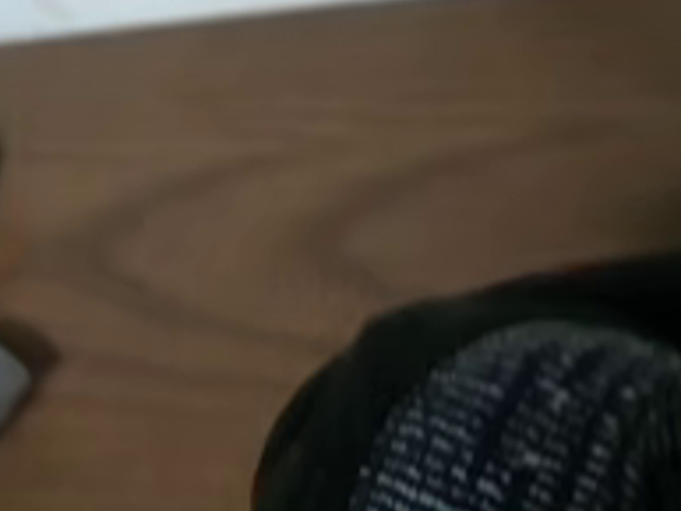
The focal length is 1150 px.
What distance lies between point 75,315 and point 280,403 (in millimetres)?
82

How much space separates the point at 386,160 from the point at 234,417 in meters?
0.099

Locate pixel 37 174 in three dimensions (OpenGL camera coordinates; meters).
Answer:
(-0.110, 0.030, -0.420)

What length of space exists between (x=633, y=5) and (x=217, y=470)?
0.682ft

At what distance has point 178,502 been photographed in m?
0.340

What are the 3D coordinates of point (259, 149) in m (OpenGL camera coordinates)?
(-0.028, 0.037, -0.399)

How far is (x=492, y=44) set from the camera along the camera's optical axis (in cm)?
39.5

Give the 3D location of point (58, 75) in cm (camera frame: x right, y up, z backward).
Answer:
(-10.8, 6.9, -44.2)

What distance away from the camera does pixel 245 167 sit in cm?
39.6

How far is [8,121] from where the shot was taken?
436 millimetres

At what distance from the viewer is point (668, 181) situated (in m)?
0.351

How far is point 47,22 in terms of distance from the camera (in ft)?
1.463

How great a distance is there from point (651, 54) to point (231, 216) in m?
0.150

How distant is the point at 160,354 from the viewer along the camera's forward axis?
1.205 feet

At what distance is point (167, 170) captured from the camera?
404mm

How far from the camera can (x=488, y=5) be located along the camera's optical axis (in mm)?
405
